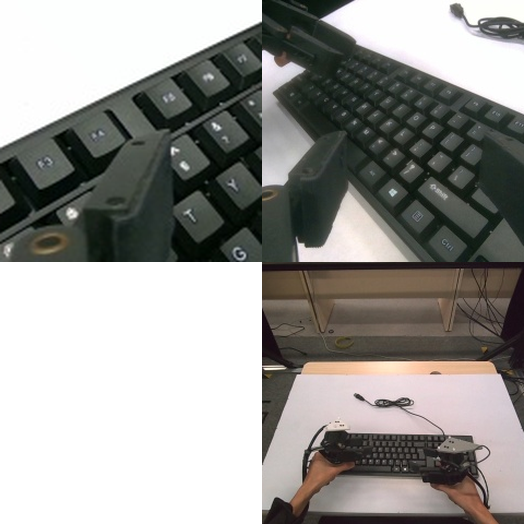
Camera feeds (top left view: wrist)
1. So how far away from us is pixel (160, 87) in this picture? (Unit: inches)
6.4
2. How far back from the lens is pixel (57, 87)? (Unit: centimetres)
18.8
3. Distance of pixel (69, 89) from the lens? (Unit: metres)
0.188
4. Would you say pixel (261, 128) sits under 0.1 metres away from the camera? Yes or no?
No
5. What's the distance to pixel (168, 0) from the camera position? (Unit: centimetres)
22.1
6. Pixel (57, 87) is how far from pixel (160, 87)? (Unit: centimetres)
4.7
